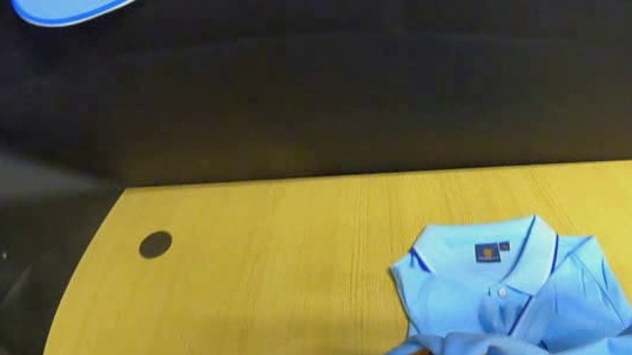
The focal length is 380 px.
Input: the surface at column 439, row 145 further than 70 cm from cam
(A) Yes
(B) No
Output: B
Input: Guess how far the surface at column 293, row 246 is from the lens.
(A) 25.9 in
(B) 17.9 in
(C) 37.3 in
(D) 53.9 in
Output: B
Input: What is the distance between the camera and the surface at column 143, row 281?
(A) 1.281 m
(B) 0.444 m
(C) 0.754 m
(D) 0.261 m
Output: B
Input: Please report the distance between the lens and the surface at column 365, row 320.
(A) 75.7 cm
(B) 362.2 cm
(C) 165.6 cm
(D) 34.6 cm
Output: D
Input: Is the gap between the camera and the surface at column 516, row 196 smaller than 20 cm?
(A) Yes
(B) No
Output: B
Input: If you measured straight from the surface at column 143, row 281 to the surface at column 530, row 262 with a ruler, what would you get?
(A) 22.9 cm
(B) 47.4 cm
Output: B
